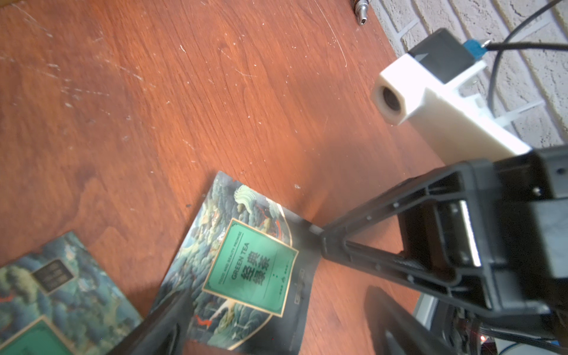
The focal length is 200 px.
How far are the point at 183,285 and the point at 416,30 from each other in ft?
2.030

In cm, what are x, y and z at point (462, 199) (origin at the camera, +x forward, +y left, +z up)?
(9.7, -8.9, -0.7)

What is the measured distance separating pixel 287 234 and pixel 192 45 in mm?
151

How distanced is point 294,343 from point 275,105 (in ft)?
0.558

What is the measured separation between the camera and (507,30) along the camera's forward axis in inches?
14.15

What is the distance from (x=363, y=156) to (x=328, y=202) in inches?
3.72

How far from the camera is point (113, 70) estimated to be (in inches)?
4.49

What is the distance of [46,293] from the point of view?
7.6 cm

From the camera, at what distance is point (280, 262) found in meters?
0.136

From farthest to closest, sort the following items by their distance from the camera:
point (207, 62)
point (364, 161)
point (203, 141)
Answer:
point (364, 161)
point (207, 62)
point (203, 141)

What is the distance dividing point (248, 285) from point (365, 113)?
25.8 centimetres

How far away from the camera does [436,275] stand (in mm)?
99

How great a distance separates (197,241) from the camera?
0.112 metres

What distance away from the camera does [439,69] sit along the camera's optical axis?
123mm

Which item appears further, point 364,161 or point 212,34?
point 364,161

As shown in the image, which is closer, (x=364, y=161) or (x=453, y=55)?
(x=453, y=55)

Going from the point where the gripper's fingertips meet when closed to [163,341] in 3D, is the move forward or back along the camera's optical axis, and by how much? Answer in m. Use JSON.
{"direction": "back", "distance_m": 0.026}

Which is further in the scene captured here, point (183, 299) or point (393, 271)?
point (393, 271)

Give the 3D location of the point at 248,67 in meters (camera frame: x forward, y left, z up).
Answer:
(0.176, 0.028, 0.095)

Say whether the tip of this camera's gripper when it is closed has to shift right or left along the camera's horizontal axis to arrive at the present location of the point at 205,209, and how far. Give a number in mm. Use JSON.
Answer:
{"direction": "left", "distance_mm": 45}

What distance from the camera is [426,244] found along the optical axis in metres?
0.111

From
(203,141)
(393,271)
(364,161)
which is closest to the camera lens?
(393,271)

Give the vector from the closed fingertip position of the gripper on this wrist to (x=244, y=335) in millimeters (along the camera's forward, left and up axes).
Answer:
(16, 20, -29)

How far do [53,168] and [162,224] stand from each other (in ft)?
0.165

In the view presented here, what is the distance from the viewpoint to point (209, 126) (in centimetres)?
13.7

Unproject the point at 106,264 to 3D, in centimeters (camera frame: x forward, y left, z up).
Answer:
(8.9, 7.8, -3.4)

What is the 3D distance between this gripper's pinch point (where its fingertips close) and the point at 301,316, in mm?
53
